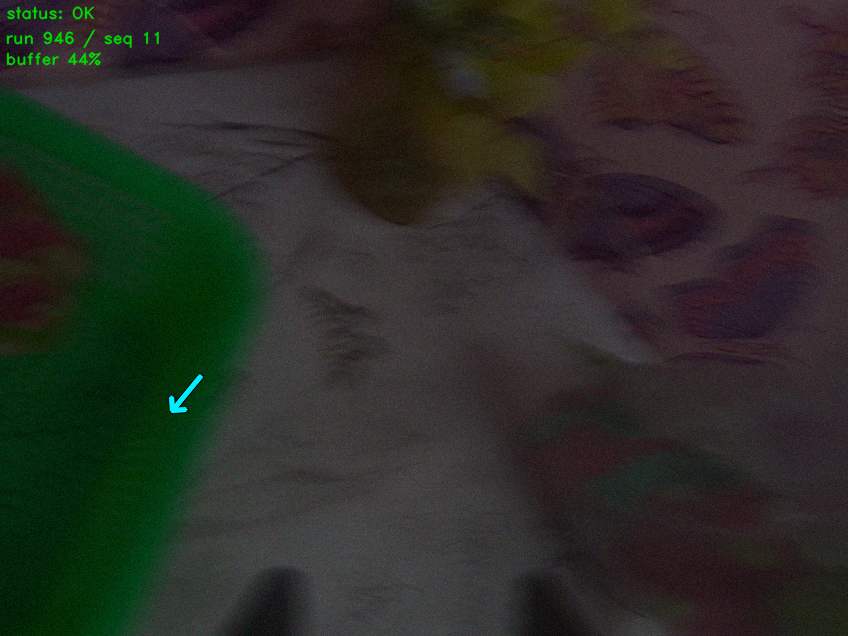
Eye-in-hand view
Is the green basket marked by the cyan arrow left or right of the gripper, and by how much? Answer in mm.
left: 124
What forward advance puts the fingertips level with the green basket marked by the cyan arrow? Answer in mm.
158
